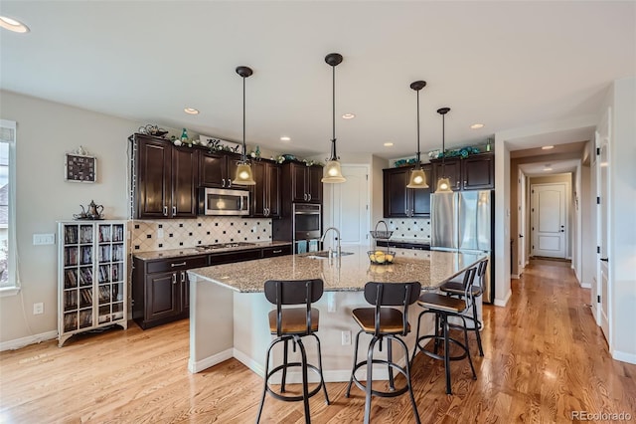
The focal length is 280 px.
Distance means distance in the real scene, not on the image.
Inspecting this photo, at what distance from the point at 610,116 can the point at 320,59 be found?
2856 millimetres

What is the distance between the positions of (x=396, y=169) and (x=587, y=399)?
13.7 ft

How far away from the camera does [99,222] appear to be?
311 cm

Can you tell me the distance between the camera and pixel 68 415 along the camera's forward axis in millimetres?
1895

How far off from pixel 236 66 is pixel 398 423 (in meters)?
2.88

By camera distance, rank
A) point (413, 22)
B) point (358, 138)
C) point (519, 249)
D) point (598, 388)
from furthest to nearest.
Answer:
point (519, 249), point (358, 138), point (598, 388), point (413, 22)

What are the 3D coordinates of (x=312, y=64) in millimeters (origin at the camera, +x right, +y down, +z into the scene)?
(-44, -1196, 2270)

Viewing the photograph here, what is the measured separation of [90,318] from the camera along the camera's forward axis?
309cm

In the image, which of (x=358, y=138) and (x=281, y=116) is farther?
(x=358, y=138)

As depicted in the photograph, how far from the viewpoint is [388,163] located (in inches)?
236

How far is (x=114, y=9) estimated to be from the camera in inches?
66.3

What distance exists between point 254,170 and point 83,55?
2652 millimetres

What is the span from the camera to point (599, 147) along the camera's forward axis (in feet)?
10.6

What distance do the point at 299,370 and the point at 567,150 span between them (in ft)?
19.4

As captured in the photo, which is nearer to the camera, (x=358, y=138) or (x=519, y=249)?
(x=358, y=138)

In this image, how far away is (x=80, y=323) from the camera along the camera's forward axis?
9.95ft

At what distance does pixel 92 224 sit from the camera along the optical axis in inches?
121

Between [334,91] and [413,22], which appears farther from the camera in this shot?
[334,91]

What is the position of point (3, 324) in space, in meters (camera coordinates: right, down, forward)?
(-3.15, 1.13, 2.81)

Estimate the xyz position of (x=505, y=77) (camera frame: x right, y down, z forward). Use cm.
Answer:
(166, -119, 247)

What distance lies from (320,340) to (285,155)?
3.60 metres

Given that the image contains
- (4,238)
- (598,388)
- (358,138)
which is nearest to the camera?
(598,388)

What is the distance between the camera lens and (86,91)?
9.10ft
